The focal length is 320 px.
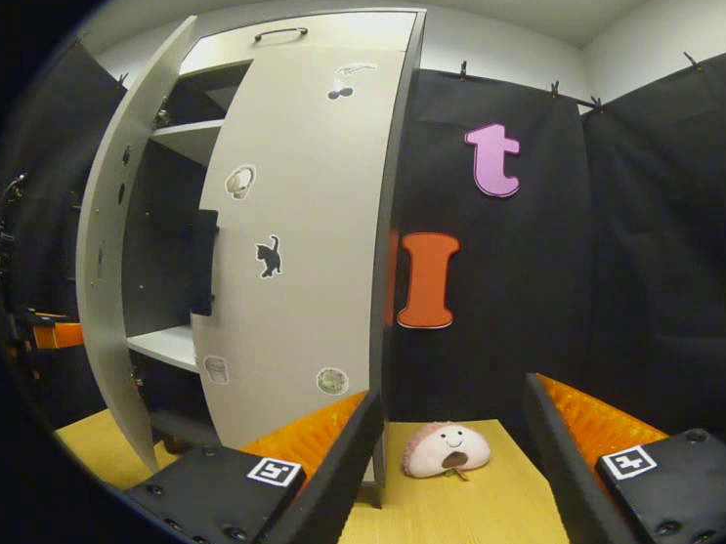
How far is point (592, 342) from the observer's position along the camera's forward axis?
2.707 feet

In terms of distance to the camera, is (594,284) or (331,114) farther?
(594,284)

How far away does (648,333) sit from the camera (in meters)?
0.606

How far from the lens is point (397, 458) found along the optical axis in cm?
71.4

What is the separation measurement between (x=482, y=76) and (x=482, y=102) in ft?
0.980

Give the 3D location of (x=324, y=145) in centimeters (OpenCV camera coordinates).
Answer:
(-6.4, -20.4, 41.8)

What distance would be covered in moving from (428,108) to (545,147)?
47.3cm

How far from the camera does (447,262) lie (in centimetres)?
92.8

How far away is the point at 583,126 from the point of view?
910 millimetres

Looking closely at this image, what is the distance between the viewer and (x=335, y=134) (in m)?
0.417

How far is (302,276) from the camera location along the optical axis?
420 mm

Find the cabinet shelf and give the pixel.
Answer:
(161, 347)

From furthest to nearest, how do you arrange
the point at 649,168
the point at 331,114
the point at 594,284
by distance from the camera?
the point at 594,284
the point at 649,168
the point at 331,114

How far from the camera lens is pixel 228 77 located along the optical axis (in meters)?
0.531

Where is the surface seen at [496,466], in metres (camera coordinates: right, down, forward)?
(0.308, 0.604, 0.630)

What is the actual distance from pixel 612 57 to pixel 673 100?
1.402m

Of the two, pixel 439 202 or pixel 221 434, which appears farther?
pixel 439 202

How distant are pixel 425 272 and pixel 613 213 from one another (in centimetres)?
69.2
